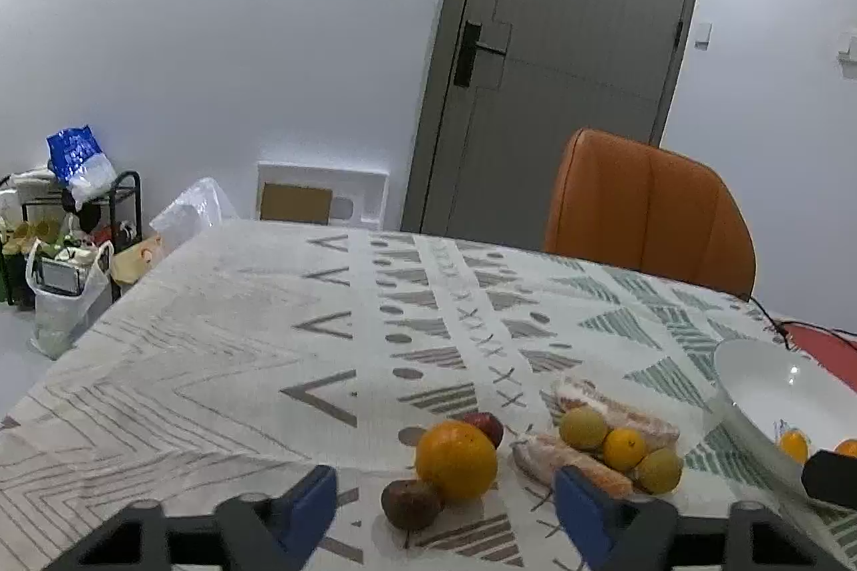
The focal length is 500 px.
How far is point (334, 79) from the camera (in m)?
1.443
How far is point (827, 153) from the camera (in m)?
0.893
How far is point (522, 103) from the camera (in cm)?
155.7
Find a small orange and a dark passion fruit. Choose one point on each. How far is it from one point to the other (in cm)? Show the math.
Small orange: at (624, 448), depth ≈ 26.8 cm
Dark passion fruit: at (411, 505), depth ≈ 21.0 cm
Difference in the image plane ≈ 11.7 cm
Depth difference = 26.8 - 21.0 = 5.8 cm
Straight-line distance = sqrt(difference in the image plane^2 + depth difference^2) = sqrt(11.7^2 + 5.8^2) = 13.1 cm
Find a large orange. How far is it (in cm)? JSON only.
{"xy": [456, 460], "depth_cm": 22.3}
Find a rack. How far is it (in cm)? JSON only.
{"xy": [67, 230], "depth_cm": 136.6}
